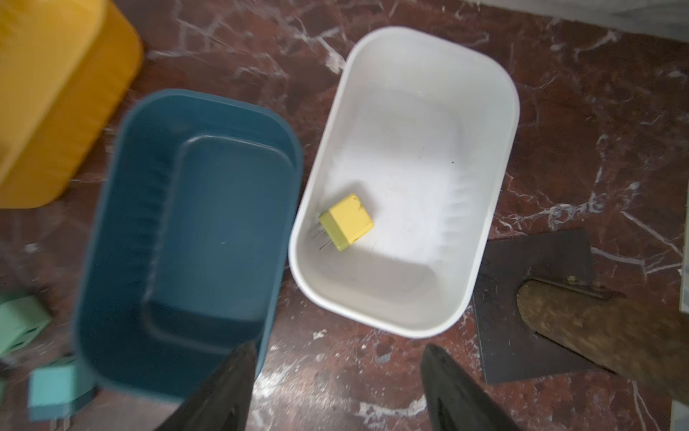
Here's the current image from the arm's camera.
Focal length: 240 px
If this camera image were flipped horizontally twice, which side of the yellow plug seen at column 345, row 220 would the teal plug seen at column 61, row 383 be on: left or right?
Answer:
Left
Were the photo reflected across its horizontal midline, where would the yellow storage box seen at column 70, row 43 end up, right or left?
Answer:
Left
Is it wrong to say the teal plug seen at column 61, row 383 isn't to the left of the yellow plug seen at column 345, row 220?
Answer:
Yes
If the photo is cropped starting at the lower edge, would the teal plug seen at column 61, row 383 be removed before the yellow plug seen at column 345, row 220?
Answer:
Yes
